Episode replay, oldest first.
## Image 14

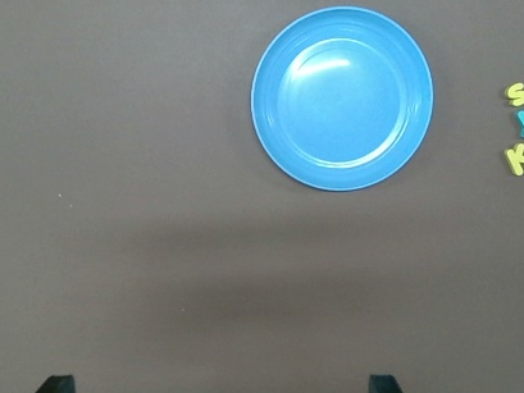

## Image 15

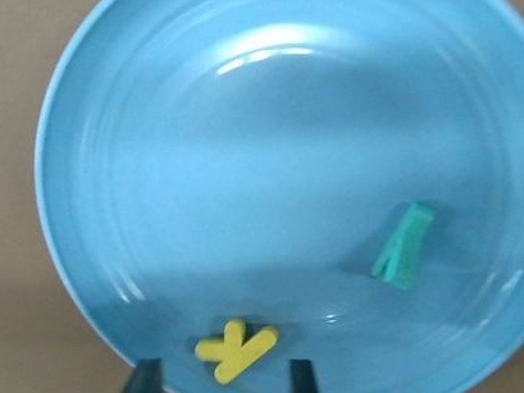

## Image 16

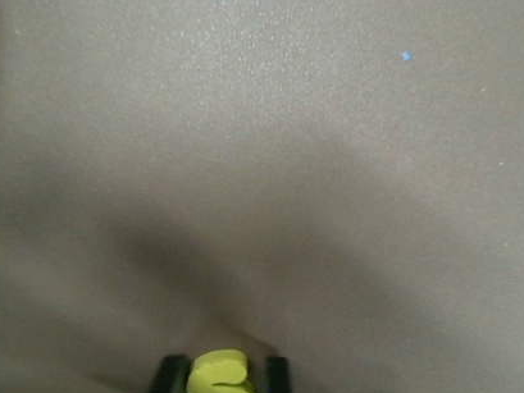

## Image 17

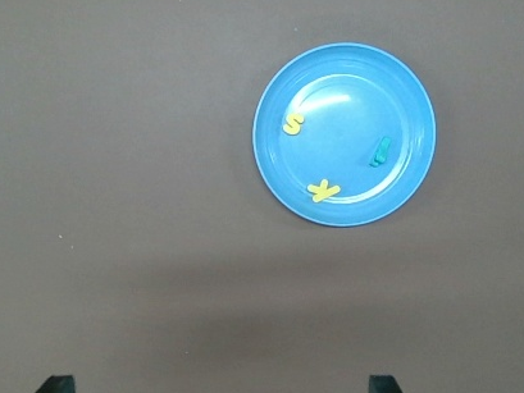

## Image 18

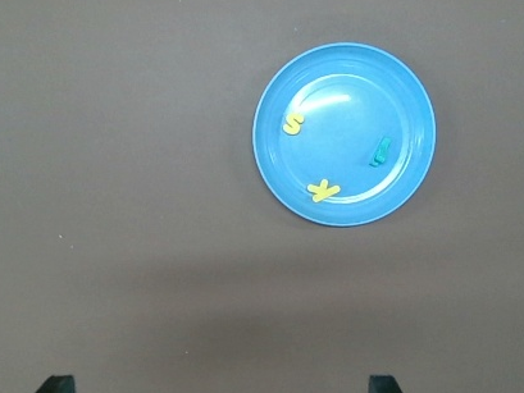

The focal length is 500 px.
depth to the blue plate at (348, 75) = 546 mm
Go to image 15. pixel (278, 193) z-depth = 198 mm
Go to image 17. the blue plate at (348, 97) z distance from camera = 551 mm
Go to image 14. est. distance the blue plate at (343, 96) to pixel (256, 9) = 136 mm
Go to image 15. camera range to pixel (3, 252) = 235 mm
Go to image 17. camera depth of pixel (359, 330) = 583 mm
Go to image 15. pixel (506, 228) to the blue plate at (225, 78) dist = 117 mm
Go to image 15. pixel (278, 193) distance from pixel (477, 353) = 98 mm
